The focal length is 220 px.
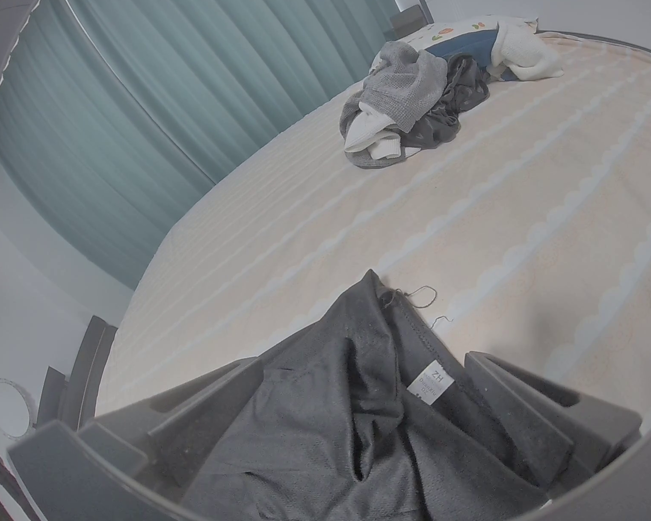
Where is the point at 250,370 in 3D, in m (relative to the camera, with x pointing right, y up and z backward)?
(-0.032, -0.046, -0.088)

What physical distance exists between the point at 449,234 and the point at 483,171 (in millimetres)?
94

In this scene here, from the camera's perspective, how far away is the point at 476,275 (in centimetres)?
14.5

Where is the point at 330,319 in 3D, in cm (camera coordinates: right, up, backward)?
(0.4, -4.8, -17.9)

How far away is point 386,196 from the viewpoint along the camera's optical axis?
259 mm

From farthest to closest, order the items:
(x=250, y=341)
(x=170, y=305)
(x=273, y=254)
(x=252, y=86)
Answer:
(x=252, y=86) → (x=170, y=305) → (x=273, y=254) → (x=250, y=341)

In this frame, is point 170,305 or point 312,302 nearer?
point 312,302

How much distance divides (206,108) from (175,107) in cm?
22.0

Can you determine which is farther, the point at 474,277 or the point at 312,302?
the point at 312,302

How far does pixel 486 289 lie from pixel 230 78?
5.330 ft

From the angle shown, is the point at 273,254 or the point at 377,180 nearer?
the point at 377,180

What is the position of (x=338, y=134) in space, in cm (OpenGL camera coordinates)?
(2.7, 31.9, -51.4)

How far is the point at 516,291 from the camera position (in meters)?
0.120

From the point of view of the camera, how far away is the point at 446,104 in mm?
261

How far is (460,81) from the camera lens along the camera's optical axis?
0.259 m

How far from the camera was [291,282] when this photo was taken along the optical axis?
270 millimetres

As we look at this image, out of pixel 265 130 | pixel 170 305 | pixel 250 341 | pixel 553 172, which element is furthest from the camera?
pixel 265 130

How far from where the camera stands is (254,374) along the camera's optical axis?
89 mm

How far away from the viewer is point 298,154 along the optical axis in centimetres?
58.6

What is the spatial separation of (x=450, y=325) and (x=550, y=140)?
0.816 ft

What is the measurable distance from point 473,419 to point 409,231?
0.554ft

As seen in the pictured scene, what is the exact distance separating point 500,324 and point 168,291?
716mm

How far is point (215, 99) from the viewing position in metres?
1.136
